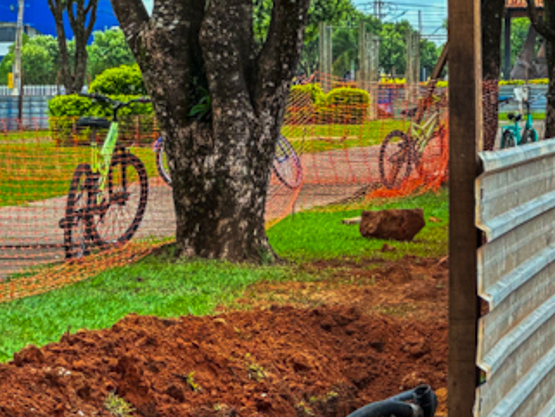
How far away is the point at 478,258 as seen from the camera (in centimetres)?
429

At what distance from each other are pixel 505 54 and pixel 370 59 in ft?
84.6

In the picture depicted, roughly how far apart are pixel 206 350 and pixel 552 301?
7.74 feet

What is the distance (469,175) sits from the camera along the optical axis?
425cm

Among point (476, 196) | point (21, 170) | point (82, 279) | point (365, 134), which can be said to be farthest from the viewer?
point (365, 134)

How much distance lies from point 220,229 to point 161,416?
6.28m

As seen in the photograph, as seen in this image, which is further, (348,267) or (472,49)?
(348,267)

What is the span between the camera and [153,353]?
7.10m

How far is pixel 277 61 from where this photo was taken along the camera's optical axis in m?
12.7

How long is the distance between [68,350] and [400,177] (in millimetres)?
16643

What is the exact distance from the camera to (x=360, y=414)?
6514 mm

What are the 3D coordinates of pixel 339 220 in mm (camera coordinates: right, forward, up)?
(745, 17660, -146)

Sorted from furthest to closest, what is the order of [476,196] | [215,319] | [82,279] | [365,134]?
[365,134] > [82,279] > [215,319] > [476,196]

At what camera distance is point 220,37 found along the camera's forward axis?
489 inches

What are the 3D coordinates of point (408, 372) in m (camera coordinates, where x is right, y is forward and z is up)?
(0.72, 8.06, -0.90)

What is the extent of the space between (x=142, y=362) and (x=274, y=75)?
622cm

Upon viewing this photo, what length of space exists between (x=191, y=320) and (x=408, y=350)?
1.28 m

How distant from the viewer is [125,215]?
14.8 meters

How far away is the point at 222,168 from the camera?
12.6 meters

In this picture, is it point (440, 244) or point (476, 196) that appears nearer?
point (476, 196)

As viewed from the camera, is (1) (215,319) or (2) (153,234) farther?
(2) (153,234)

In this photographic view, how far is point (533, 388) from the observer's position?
203 inches

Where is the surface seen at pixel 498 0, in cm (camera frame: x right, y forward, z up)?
(335, 2241, 314)
